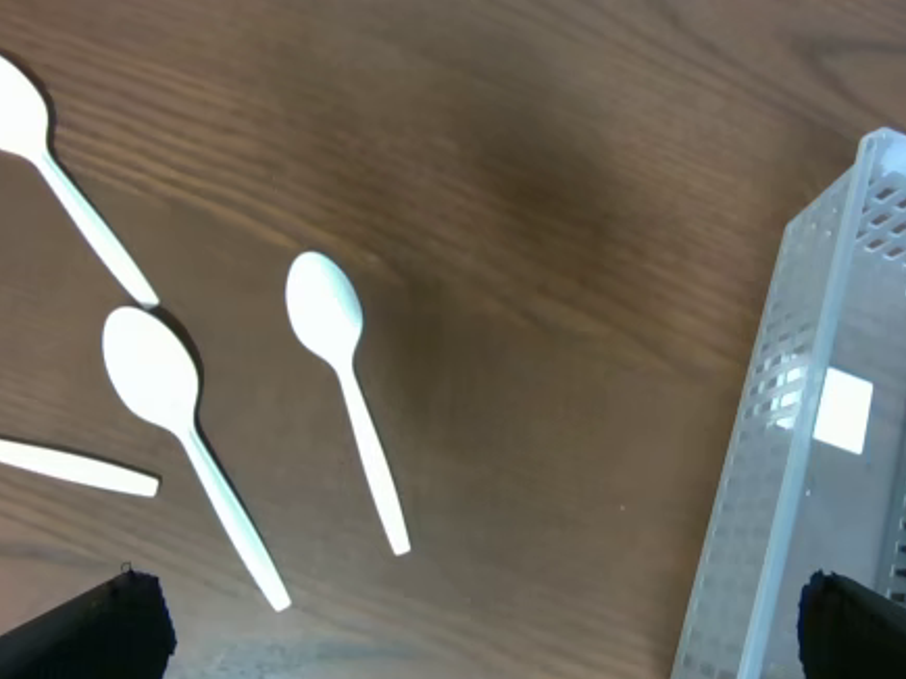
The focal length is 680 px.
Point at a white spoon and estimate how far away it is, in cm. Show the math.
Pixel: (148, 363)
Edge pixels: (121, 308), (262, 591)
Span in the image = √((262 − 121)² + (591 − 308)²) = 316 px
Real span ≈ 16.0 cm
Distance from the camera = focal length × real span / span in the image = 680 × 16.0 / 316 = 34.4 cm
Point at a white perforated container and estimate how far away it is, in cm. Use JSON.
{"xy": [894, 469], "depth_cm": 39.5}
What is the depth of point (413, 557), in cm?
34.7
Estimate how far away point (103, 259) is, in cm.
35.3
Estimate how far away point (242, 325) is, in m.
0.357
